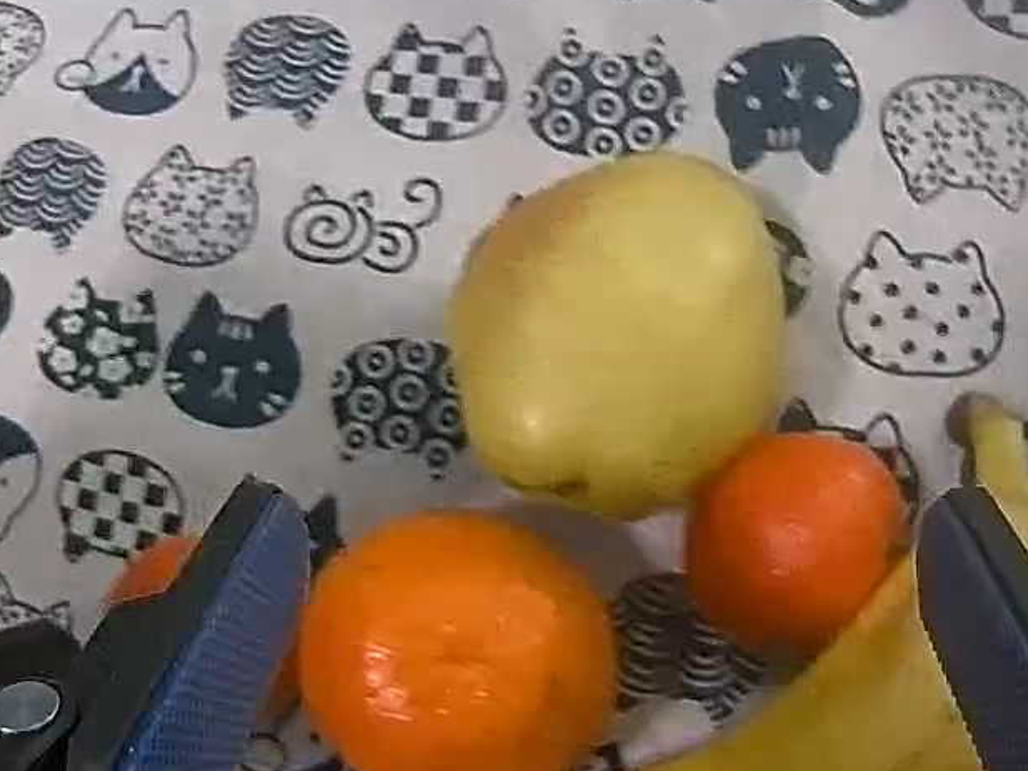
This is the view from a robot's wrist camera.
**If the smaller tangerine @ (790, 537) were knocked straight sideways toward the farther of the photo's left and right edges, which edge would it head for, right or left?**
Left

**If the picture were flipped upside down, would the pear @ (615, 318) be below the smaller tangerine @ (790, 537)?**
Yes

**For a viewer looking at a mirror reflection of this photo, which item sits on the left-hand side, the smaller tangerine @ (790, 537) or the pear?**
The smaller tangerine

